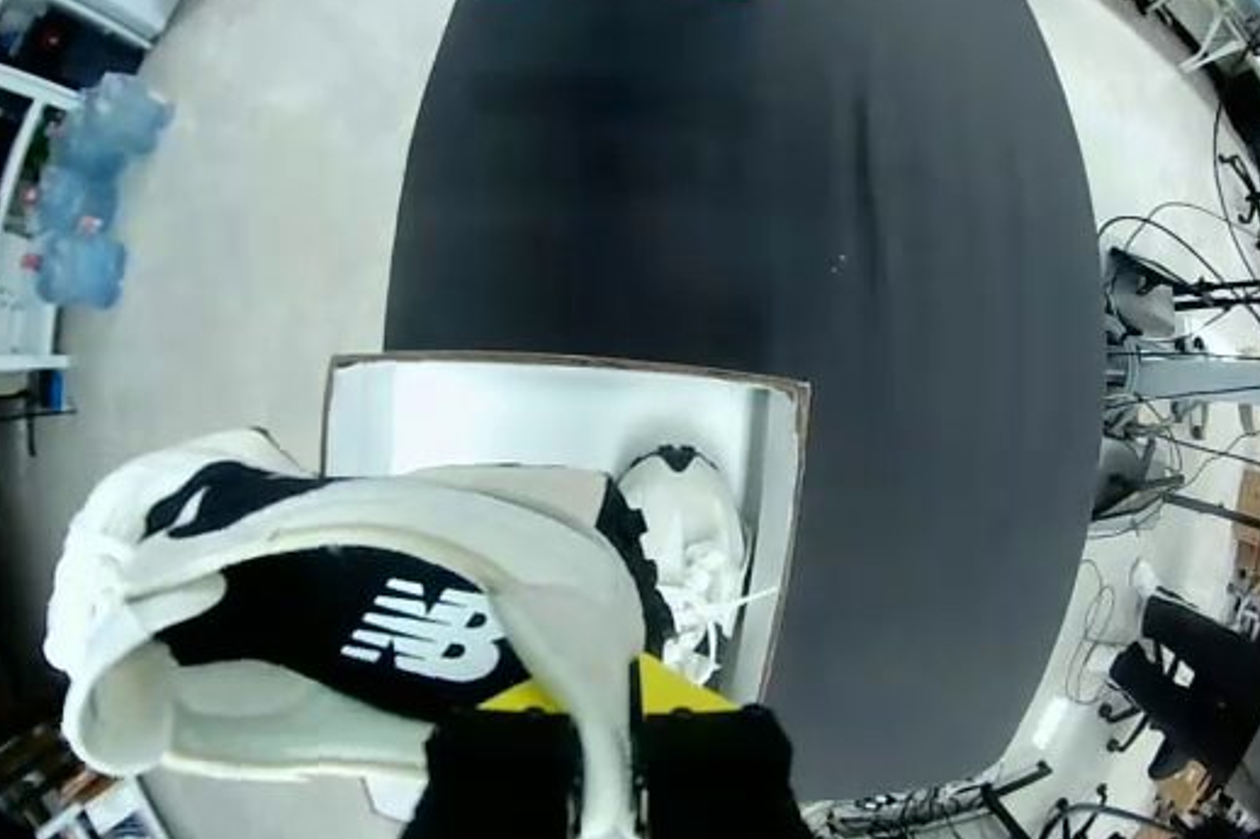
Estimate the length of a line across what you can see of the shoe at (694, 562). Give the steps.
True span ≈ 14.5 cm
Opposite edges: (666, 449), (720, 661)
Apparent span = sqrt((720 - 666)^2 + (661 - 449)^2) = 219 px
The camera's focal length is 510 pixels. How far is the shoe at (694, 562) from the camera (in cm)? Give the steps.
Depth = focal length * true span / apparent span = 510 * 14.5 / 219 = 33.8 cm
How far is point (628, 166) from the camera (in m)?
0.348
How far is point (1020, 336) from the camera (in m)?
0.342
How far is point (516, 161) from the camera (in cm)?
35.2
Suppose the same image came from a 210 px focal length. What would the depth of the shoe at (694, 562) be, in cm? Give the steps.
Depth = focal length * true span / apparent span = 210 * 14.5 / 219 = 13.9 cm
